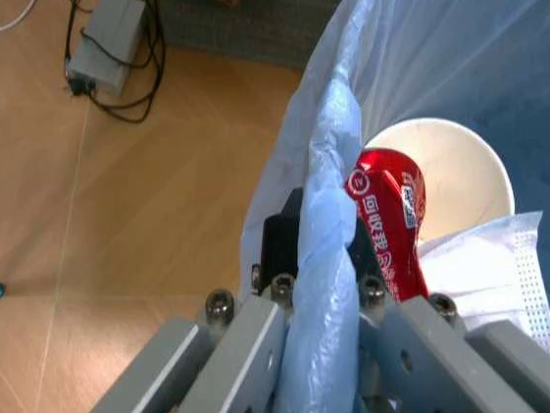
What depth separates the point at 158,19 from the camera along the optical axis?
1.044 metres

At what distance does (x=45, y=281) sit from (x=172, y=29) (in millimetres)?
630

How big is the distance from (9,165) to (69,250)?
0.771 feet

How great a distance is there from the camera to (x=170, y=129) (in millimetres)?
951

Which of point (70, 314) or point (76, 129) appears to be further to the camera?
point (76, 129)

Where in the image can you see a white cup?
[457, 163]

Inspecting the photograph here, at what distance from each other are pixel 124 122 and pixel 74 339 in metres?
0.452

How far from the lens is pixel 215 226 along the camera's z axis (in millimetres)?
894

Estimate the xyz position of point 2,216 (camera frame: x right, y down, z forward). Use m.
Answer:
(-0.662, 0.018, 0.791)

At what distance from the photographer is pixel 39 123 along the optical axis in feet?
2.876

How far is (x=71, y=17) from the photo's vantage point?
98.7 centimetres

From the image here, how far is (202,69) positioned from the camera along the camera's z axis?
1038mm

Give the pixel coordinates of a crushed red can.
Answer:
(391, 221)

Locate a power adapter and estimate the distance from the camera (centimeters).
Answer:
(103,38), 93.5 centimeters

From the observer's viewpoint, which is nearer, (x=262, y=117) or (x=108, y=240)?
(x=108, y=240)

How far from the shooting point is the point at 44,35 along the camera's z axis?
0.954 metres

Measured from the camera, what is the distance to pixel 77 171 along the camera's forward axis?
86.0 cm

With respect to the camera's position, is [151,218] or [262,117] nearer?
[151,218]

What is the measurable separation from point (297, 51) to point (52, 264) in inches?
33.01

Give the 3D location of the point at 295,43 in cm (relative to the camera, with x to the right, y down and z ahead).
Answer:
(7.0, -40.0, 104.5)

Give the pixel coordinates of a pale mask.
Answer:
[505,269]
